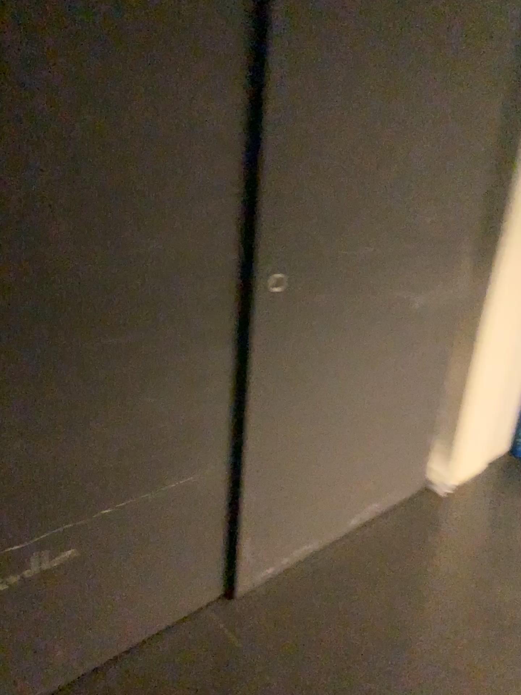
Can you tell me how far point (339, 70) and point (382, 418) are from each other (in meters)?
1.25

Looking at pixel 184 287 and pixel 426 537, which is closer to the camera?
pixel 184 287

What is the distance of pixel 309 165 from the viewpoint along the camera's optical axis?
1515mm

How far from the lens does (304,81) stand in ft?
4.62

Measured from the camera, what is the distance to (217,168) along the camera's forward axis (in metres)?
1.37

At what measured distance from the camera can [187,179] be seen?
133cm

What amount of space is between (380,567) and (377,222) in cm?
119

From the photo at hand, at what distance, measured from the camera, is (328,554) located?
2094mm

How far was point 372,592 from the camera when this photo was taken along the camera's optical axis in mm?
1934

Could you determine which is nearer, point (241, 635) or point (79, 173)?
point (79, 173)

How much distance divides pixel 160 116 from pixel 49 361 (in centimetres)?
57

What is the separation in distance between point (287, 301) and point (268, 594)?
980mm

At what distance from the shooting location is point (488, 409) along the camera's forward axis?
8.62 feet

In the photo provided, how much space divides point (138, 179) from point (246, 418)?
0.76m

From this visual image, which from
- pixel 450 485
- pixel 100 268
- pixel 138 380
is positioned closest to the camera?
pixel 100 268

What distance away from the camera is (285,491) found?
192cm

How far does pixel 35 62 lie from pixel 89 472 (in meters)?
0.90

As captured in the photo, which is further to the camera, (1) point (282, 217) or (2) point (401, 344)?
(2) point (401, 344)

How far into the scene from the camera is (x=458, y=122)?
191cm

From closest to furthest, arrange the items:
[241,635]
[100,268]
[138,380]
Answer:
[100,268] < [138,380] < [241,635]

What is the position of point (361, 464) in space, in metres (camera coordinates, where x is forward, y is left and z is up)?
(2.19, -0.38, -0.47)

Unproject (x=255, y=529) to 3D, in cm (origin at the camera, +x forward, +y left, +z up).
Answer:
(188, 1, -62)

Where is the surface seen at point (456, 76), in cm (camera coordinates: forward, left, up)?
(181, -62, 83)
